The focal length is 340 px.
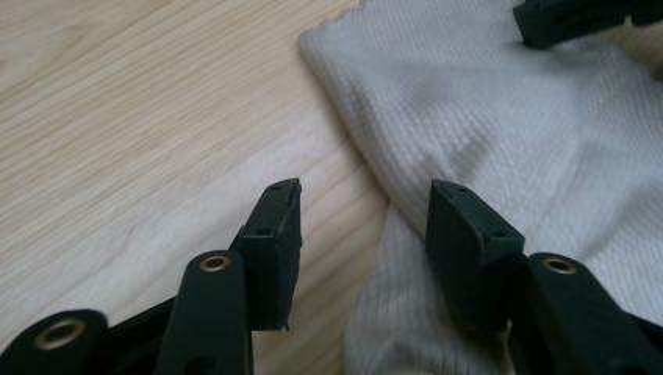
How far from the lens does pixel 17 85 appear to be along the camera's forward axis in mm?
133

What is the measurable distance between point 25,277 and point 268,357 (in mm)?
82

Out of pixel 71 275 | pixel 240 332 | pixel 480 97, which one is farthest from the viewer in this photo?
pixel 480 97

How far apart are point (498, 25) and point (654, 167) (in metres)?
0.096

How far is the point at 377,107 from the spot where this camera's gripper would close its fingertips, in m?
0.040

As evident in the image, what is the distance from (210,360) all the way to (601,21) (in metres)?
0.193

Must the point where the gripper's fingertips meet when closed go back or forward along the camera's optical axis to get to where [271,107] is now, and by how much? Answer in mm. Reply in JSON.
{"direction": "forward", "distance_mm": 29}

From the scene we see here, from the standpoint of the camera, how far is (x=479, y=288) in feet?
0.241

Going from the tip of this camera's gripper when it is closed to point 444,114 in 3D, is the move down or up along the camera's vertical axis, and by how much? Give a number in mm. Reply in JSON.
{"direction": "up", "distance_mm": 34}

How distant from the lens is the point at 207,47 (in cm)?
15.0

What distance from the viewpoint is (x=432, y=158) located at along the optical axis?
0.116 metres

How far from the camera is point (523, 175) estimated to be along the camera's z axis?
4.78 inches

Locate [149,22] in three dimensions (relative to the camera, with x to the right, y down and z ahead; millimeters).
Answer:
(-82, -74, 151)

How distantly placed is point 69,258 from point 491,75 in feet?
0.604

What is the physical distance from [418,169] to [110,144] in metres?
0.115

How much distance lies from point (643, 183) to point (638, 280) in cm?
4.3

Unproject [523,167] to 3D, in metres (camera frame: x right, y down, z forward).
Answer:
(0.070, -0.007, 0.123)

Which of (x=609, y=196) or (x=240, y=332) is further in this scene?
(x=609, y=196)

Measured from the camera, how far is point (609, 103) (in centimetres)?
15.8

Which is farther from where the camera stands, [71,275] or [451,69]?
[451,69]

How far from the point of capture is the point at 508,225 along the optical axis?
3.01 inches

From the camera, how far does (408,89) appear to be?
0.453 feet

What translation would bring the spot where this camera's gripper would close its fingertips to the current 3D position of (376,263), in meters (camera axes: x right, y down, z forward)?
(0.006, 0.018, 0.003)

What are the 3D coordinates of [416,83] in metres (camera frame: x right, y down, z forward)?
(0.036, -0.044, 0.142)

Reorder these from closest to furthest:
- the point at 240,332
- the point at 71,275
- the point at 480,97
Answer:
the point at 240,332
the point at 71,275
the point at 480,97

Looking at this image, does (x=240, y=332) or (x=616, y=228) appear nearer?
(x=240, y=332)

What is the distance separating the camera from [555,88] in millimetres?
157
